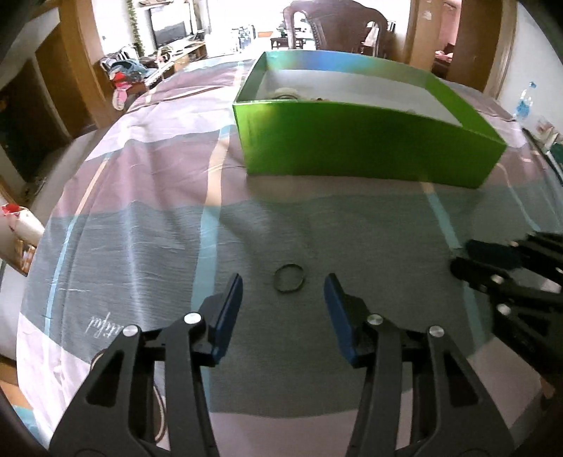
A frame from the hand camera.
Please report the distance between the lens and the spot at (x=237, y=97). 14.1 cm
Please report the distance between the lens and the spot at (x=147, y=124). 27.9 cm
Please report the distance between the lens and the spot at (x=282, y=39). 251.7 cm
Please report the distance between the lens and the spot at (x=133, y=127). 27.7 cm
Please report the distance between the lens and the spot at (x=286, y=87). 29.2 cm
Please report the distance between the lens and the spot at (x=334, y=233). 15.7 cm
